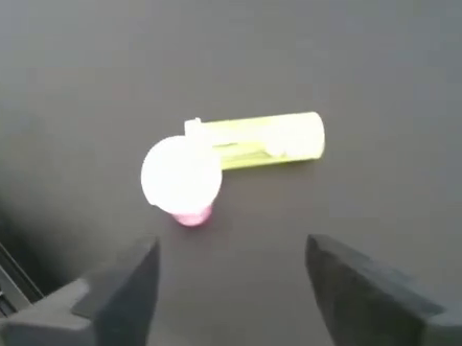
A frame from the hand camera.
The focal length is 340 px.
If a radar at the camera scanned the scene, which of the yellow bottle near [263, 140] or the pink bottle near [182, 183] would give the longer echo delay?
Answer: the yellow bottle
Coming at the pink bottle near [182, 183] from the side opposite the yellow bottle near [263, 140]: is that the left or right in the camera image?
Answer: left
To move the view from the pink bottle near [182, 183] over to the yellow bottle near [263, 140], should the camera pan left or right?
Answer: right
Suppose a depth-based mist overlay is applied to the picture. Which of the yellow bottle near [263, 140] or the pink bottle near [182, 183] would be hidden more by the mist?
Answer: the yellow bottle
